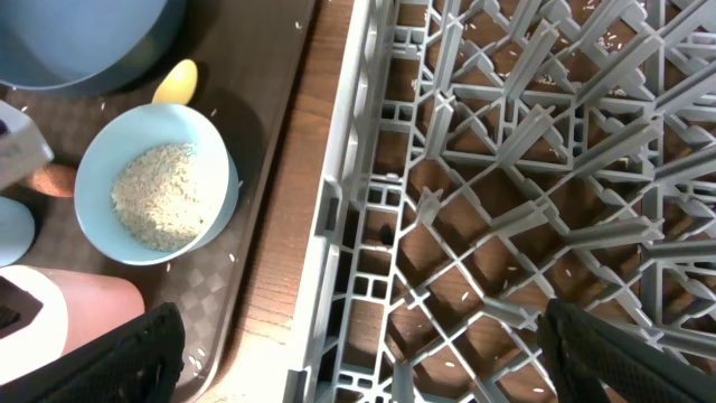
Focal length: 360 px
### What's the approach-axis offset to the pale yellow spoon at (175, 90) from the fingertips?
25.1 cm.

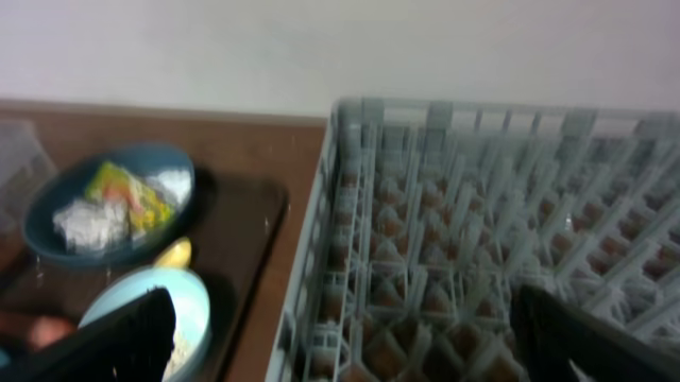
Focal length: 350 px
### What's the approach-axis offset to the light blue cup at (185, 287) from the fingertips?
20.6 cm.

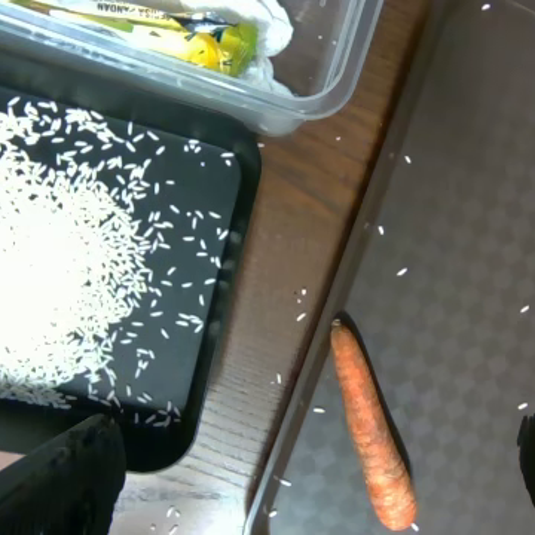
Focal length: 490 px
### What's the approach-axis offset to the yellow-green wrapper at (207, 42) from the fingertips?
20.3 cm.

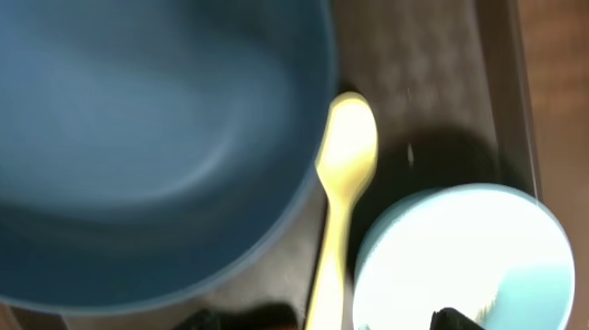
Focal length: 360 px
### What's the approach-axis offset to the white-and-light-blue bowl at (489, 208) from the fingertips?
9.9 cm.

